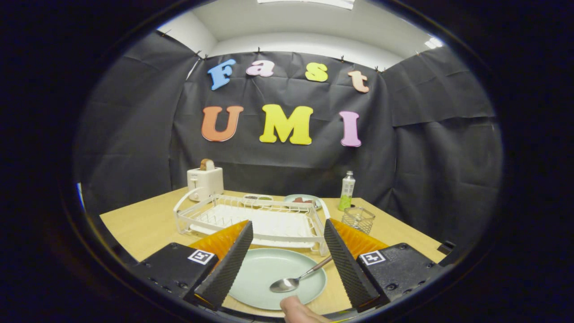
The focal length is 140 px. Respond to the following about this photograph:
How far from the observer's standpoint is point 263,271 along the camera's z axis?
0.208 metres

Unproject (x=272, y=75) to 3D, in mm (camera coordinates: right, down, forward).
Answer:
(-142, -803, 903)

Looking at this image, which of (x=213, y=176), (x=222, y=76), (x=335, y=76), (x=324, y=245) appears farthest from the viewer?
(x=335, y=76)

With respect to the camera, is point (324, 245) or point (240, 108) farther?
point (240, 108)

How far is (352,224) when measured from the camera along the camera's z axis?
0.362 metres

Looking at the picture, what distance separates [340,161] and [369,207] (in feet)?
1.379

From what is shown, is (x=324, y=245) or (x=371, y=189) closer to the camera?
(x=324, y=245)

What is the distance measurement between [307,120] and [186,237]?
3.231 feet

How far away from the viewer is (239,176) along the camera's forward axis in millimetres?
927

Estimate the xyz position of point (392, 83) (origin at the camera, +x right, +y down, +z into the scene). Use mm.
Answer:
(930, -863, 850)

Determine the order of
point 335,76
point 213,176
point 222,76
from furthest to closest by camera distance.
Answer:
1. point 335,76
2. point 222,76
3. point 213,176

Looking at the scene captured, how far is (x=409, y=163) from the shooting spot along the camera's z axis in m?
0.797

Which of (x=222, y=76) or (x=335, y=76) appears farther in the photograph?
(x=335, y=76)

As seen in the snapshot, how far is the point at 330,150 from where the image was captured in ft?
3.115

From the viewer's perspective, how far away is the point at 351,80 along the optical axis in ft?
3.118

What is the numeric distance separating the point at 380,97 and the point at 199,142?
4.996ft

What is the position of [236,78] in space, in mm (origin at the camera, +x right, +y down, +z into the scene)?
(-423, -777, 870)

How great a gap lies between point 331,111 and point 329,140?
10.01 inches

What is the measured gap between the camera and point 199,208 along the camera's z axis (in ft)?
1.503

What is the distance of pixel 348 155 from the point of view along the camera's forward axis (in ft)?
3.134

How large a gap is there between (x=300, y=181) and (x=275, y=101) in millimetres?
658

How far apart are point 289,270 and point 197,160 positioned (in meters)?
0.957

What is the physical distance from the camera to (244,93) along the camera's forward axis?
894 millimetres
